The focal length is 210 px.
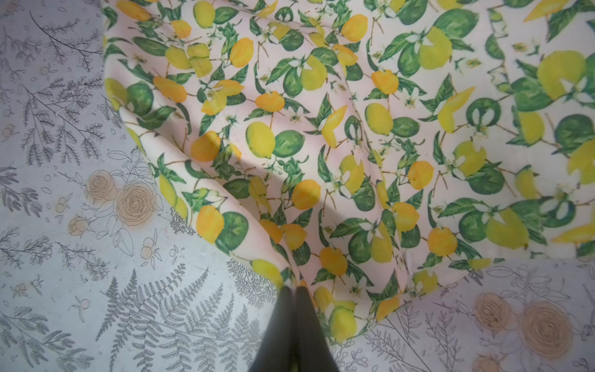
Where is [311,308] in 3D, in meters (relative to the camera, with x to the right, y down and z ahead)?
(0.006, 0.045, 0.078)

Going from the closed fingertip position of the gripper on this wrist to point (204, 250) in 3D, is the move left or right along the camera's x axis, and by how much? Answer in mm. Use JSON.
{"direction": "left", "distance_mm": 78}

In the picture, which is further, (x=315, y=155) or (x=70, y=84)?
(x=70, y=84)

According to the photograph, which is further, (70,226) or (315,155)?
(70,226)

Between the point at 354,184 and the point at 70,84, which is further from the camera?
the point at 70,84

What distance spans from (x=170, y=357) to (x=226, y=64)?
0.780 ft

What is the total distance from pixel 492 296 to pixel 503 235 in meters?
0.050

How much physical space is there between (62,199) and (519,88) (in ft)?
1.355

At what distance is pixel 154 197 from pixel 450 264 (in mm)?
261

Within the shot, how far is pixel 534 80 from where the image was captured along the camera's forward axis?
16.5cm

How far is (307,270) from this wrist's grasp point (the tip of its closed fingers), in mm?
58

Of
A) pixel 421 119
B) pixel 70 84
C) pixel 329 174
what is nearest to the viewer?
pixel 329 174

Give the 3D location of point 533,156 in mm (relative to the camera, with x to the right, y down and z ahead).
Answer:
(187, -18, 163)

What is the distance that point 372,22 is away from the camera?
192mm

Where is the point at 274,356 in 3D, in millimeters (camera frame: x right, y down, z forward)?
(-6, 47, 59)

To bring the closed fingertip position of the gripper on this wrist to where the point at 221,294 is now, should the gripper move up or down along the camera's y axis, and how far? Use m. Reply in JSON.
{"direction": "down", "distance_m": 0.041}

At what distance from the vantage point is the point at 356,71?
18.4cm

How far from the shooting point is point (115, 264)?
0.188 metres

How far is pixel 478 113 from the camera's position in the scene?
171 millimetres

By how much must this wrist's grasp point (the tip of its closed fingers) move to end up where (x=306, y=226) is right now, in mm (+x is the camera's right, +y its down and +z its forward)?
(11, -19, 63)

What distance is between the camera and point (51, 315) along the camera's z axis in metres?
0.185

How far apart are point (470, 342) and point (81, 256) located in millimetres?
340

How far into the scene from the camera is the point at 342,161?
15.8cm

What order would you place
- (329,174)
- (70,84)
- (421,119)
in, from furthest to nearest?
(70,84) → (421,119) → (329,174)

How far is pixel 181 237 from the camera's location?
7.43 inches

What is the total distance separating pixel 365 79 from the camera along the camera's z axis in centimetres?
18.4

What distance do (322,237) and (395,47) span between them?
168 millimetres
